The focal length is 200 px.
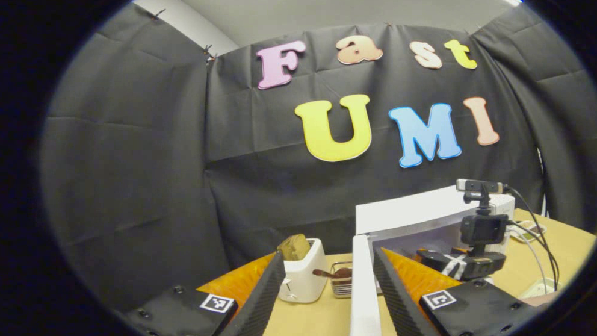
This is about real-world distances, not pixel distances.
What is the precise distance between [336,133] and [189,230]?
31.70 inches

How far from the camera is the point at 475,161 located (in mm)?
671

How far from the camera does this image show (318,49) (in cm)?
91.5

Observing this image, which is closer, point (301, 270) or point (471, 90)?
point (301, 270)

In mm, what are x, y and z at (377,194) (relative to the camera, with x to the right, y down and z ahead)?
(334, 129, 768)

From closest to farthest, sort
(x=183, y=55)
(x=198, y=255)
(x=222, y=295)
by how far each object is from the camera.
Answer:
(x=222, y=295) < (x=198, y=255) < (x=183, y=55)

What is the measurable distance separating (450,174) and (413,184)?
8.50 inches

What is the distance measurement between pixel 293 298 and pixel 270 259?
1.513 feet

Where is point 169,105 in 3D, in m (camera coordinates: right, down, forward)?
(-0.613, -0.319, 0.702)

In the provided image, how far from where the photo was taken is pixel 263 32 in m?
1.840

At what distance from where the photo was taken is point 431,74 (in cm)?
75.2

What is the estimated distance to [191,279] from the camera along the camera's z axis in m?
0.585

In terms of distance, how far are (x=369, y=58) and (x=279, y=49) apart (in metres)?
0.537

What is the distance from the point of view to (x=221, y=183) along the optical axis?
0.855 m

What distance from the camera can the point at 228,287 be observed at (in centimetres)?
8.6

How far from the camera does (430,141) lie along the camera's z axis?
0.736m

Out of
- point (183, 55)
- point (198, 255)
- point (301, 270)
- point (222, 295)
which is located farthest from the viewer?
point (183, 55)

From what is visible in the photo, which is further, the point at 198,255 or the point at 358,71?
the point at 358,71

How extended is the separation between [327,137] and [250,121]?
1.261 feet

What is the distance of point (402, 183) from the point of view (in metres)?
0.755

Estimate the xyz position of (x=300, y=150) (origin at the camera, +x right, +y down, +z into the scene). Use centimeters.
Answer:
(0.8, -8.8, 83.5)

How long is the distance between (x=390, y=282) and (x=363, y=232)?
322 millimetres
